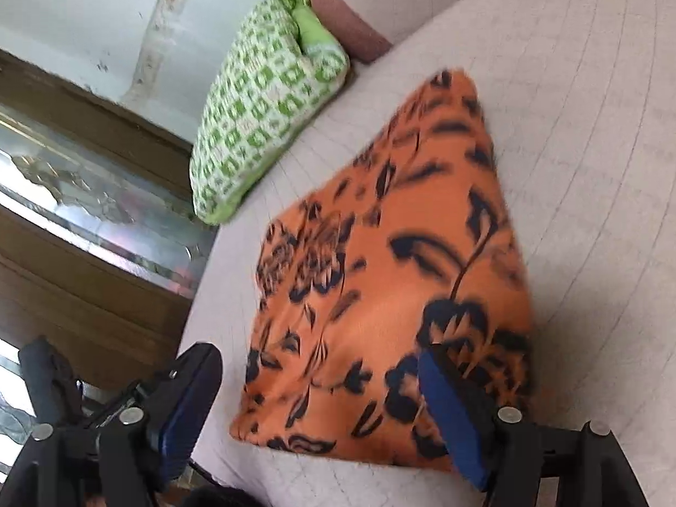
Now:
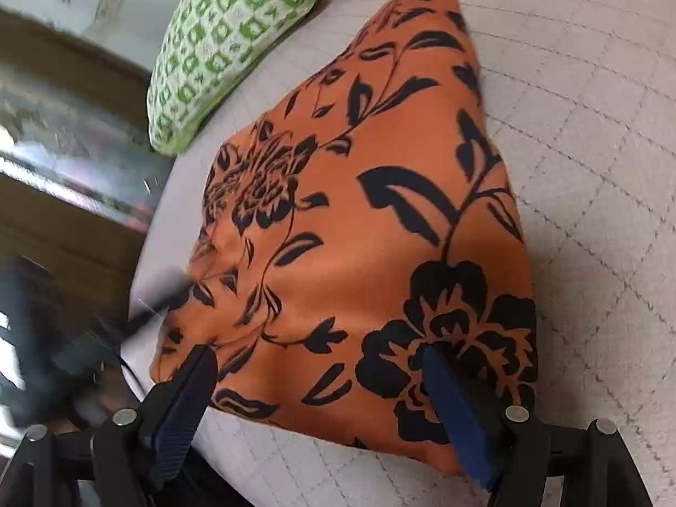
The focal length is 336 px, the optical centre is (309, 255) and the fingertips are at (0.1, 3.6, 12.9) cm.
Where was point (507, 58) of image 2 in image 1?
[519, 131]
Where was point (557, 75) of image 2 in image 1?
[561, 142]
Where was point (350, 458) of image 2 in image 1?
[407, 480]
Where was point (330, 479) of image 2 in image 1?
[387, 503]
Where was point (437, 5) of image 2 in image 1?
[455, 92]
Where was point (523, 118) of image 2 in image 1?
[533, 186]
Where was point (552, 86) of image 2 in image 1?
[557, 153]
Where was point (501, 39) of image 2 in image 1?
[513, 113]
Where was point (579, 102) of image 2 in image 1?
[580, 164]
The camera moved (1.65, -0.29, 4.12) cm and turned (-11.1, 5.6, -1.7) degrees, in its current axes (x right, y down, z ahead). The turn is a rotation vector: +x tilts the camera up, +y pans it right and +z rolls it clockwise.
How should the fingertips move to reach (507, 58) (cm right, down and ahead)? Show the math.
Match in image 1: (519, 131)
Lens distortion: too large to triangulate
Estimated depth ≈ 16.6 cm
Right of the camera ≈ 13.2 cm
Down from the camera ≈ -13.2 cm
Offset = (right, down, depth) - fingertips = (13.2, -13.2, 16.6) - (0.1, 3.6, 12.9) = (13.1, -16.8, 3.7) cm
Between the fingers? no
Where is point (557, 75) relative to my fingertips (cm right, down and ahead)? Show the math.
Match in image 1: (561, 142)
Lens distortion: too large to triangulate
Estimated depth ≈ 13.4 cm
Right of the camera ≈ 14.5 cm
Down from the camera ≈ -10.5 cm
Offset = (right, down, depth) - fingertips = (14.5, -10.5, 13.4) - (0.1, 3.6, 12.9) = (14.4, -14.1, 0.5) cm
Between the fingers? no
